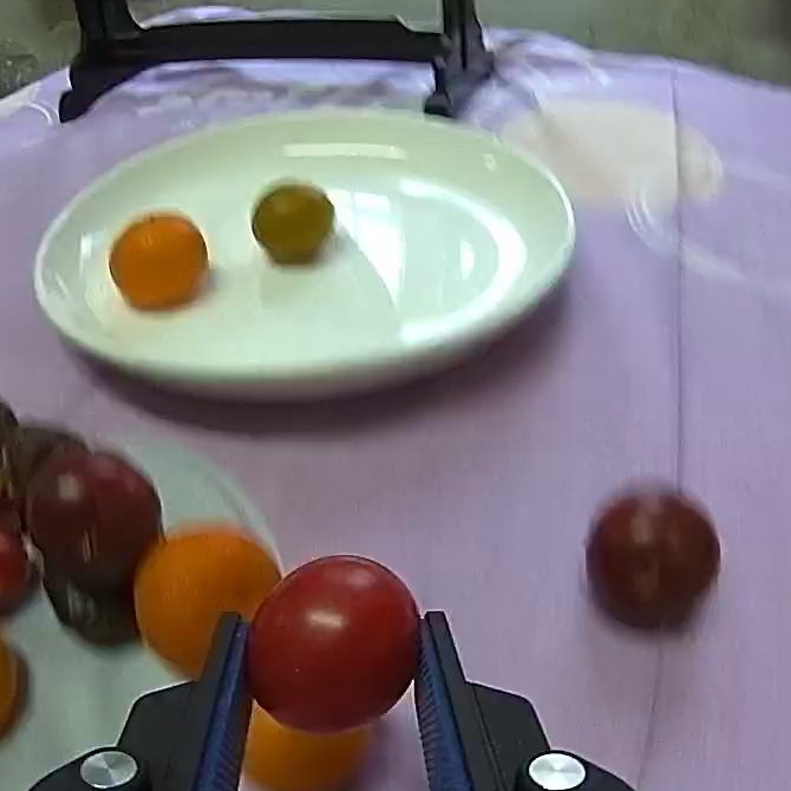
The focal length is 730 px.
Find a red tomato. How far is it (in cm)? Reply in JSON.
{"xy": [333, 639], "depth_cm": 10.5}
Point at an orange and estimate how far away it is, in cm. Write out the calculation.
Location: (196, 575)
Edge pixels: (146, 645), (244, 532)
Span in pixels = √((244 - 146)² + (645 - 532)²) = 150 px
True span ≈ 4.1 cm
Distance = focal length × true span / span in pixels = 730 × 4.1 / 150 = 20.0 cm
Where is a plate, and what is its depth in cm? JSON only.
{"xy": [451, 240], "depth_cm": 34.9}
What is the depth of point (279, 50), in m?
0.54
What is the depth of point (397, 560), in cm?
23.0
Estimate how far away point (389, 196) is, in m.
0.38
